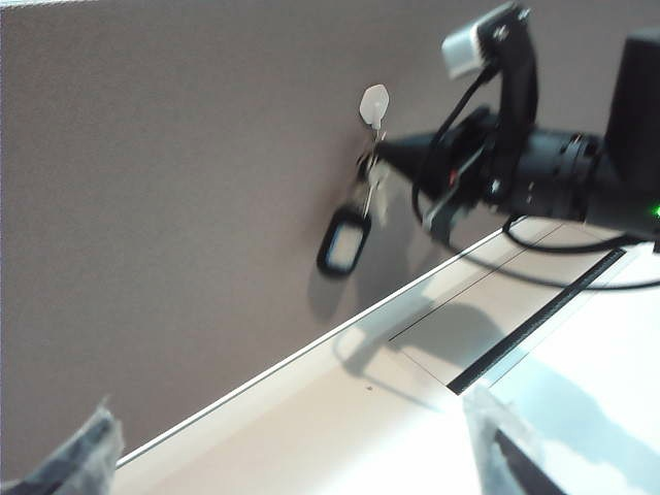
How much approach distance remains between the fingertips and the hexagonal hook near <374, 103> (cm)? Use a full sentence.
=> For the fingertips to be even with the hexagonal hook near <374, 103>, the arm must advance 32.3 cm.
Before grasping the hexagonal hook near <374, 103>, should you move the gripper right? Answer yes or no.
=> yes
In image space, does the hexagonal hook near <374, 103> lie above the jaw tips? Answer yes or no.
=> Yes.
